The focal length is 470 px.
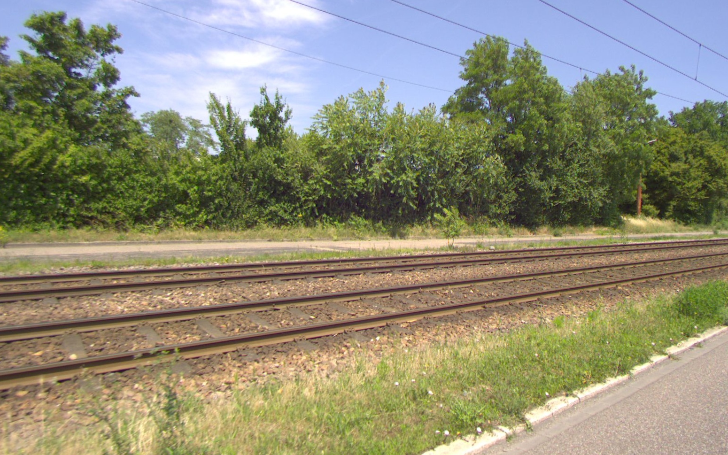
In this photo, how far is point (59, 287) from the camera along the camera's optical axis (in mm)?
6917

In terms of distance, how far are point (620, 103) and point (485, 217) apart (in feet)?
59.6

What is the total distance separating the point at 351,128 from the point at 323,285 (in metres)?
15.2

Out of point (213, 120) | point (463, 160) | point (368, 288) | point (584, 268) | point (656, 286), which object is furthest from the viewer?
point (463, 160)

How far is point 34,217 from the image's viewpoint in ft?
48.0

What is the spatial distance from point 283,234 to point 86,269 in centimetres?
977

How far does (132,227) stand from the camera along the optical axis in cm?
1622

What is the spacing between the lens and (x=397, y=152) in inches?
826

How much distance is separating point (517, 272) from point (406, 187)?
12.2 m

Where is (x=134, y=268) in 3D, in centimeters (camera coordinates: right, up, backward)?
(-464, -80, -960)

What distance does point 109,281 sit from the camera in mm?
8375

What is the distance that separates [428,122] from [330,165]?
267 inches

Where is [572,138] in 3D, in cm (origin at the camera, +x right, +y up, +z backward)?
(1339, 550, -2941)

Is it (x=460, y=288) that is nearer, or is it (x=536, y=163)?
(x=460, y=288)

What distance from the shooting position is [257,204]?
1882cm

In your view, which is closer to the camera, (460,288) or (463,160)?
(460,288)

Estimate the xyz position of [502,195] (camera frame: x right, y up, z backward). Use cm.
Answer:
(835, 187, -2775)

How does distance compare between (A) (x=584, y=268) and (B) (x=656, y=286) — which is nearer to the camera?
(B) (x=656, y=286)

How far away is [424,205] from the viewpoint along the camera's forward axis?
79.4 ft

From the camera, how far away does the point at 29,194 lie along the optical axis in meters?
14.6

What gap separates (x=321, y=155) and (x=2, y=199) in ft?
39.3

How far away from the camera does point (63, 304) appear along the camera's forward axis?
253 inches

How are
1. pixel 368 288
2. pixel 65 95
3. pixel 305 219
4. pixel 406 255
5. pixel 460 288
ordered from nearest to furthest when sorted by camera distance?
pixel 368 288
pixel 460 288
pixel 406 255
pixel 65 95
pixel 305 219
